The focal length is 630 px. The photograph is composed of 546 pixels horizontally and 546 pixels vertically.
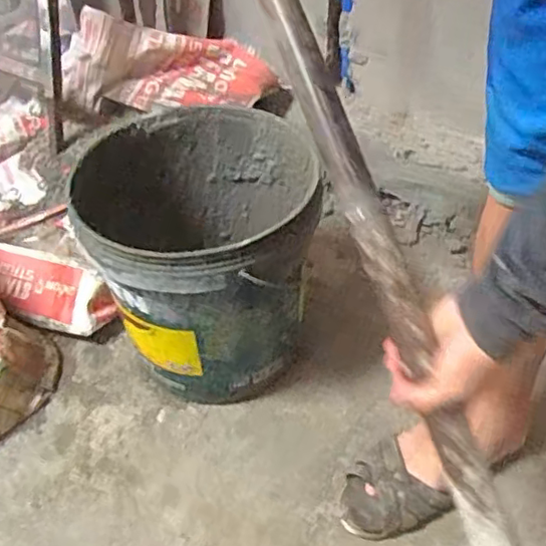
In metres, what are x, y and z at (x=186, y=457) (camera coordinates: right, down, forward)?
(-0.117, 0.249, 0.856)

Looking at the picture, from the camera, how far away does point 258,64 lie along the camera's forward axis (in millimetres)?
1389

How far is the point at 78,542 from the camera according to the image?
2.572 feet

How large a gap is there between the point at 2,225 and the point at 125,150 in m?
0.442

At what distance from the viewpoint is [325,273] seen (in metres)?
1.060

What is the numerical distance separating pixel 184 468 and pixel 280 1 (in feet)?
1.942

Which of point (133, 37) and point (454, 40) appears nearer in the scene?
point (454, 40)

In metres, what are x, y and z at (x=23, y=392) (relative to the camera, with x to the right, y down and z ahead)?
(-0.357, 0.172, 0.911)

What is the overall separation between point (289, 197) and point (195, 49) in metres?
0.678

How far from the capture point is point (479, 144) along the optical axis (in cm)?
125.7

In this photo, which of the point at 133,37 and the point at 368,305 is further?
the point at 133,37

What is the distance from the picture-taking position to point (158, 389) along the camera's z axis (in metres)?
0.930

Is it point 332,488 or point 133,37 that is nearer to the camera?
point 332,488

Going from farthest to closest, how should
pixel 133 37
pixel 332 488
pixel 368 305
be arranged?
1. pixel 133 37
2. pixel 368 305
3. pixel 332 488

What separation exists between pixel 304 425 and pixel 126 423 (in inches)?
9.92

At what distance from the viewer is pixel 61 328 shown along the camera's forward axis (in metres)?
1.004

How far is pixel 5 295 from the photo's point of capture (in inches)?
39.18

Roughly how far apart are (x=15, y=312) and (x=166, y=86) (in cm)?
61.3

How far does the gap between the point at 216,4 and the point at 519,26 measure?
43.46 inches

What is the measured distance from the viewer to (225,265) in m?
0.680

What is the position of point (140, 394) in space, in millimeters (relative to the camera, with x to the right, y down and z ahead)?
(-195, 179, 930)

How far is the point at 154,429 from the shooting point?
0.891 meters

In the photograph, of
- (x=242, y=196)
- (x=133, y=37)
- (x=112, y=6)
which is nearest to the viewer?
(x=242, y=196)
